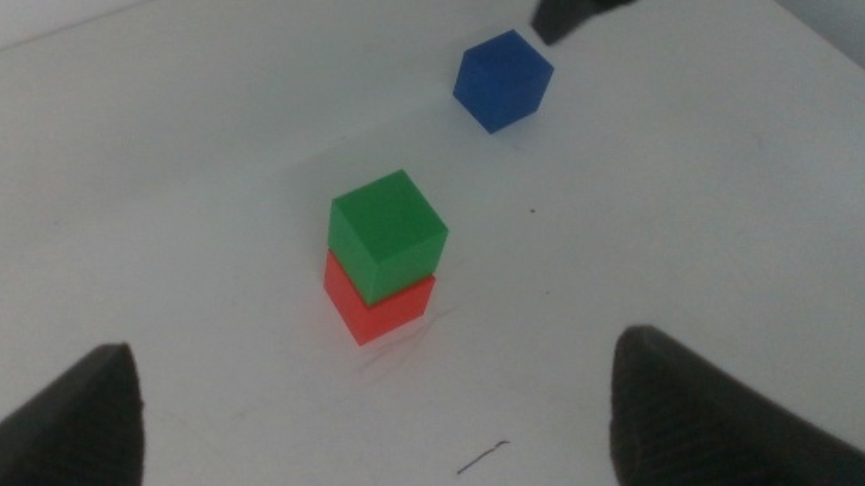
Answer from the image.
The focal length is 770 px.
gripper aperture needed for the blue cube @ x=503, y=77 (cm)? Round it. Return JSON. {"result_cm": 7}
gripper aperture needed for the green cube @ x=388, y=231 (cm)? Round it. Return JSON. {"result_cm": 7}
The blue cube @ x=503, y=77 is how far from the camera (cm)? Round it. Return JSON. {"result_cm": 59}
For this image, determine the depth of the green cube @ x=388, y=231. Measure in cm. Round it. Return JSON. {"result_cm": 44}
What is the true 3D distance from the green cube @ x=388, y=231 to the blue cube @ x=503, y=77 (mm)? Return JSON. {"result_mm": 209}
